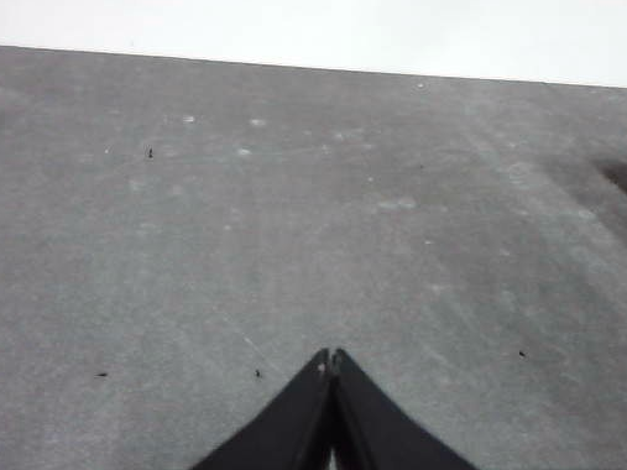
The spot at (557,167) sits deeper in the scene than the spot at (264,390), by 0.271 m.
The spot at (238,189) lies at roughly 0.432 m from the camera.
Seen from the camera, the spot at (391,4) lies at a depth of 0.703 m.
Ranking the spot at (150,313) and the spot at (479,218) by depth, the farther comes out as the spot at (479,218).
The direct distance between the spot at (264,390) and the spot at (520,217) works out to 0.273 m.
Along the camera's viewing axis, the spot at (520,217) is 0.444 m out.
